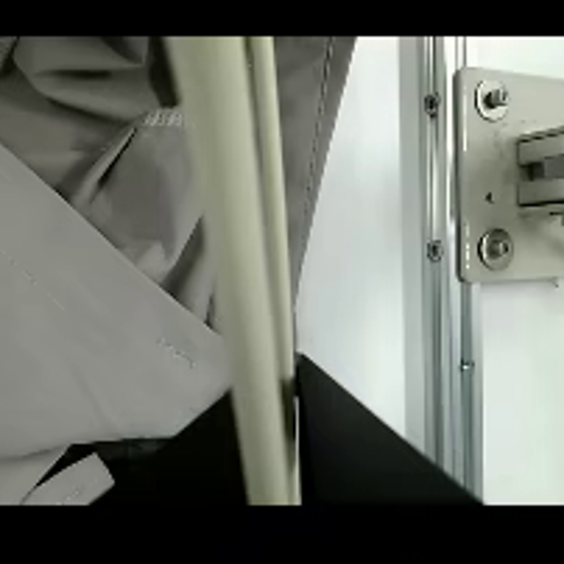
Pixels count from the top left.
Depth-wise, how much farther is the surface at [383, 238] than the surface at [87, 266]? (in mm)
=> 61 mm
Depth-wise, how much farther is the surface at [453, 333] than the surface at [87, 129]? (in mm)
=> 72 mm
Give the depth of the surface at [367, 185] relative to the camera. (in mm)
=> 308 mm
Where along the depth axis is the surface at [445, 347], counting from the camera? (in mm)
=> 328 mm
